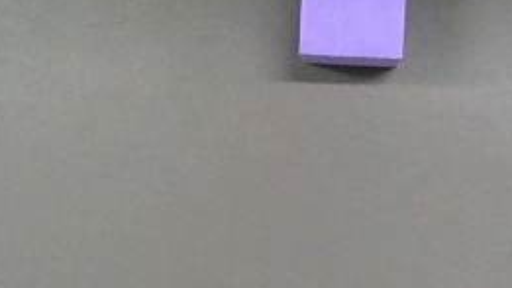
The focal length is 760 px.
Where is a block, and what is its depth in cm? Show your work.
Location: (354, 12)
Edge pixels: (301, 6), (404, 11)
Size in pixels = √((404 - 301)² + (11 - 6)²) = 103 px
Physical size ≈ 6.1 cm
Depth = focal length × physical size / size in pixels = 760 × 6.1 / 103 = 45.0 cm
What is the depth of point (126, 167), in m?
0.52
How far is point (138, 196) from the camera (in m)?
0.52
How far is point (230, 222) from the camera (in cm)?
52.3
